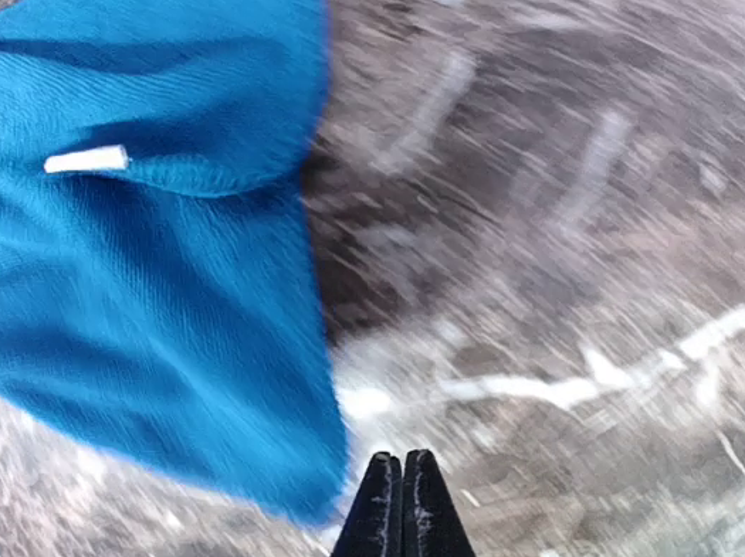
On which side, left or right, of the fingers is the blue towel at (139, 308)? left
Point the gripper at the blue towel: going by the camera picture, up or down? up
